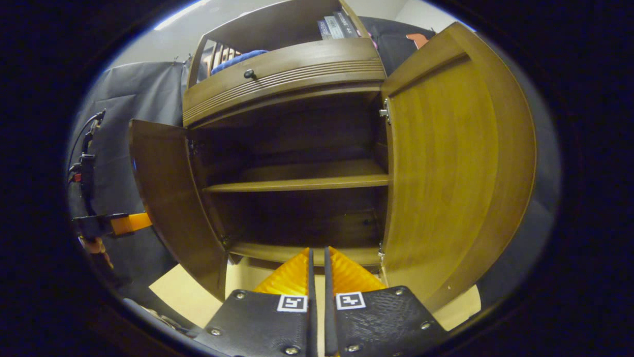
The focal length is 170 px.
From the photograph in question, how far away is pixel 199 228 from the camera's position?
321 millimetres

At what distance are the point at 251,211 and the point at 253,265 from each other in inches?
9.66

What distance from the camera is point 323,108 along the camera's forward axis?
0.491 m

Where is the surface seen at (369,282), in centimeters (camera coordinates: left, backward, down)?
(-3.4, -8.3, 7.6)

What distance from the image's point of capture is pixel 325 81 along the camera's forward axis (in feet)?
0.797

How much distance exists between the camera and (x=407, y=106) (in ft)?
0.560

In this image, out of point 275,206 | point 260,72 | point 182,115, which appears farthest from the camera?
point 275,206

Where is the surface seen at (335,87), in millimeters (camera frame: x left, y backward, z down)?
(-33, -250, -183)

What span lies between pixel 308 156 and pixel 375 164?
0.233m

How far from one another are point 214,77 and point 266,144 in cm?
33.0

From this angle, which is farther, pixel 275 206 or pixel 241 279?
pixel 275 206

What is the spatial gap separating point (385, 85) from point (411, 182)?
0.178 metres

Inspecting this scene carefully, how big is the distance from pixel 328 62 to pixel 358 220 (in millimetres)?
567

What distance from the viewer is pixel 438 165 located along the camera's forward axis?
129mm

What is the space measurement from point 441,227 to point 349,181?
0.694ft

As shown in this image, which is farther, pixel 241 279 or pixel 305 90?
pixel 241 279

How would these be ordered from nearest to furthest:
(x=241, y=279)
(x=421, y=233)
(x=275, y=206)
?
(x=421, y=233) → (x=241, y=279) → (x=275, y=206)

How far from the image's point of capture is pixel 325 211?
66.9 cm

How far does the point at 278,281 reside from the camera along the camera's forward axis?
0.087 metres

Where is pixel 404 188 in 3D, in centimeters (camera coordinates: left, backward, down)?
(-13.7, -23.1, 1.7)

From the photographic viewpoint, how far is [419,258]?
0.163 meters

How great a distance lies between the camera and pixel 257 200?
0.676 m

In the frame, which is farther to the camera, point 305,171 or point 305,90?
point 305,171
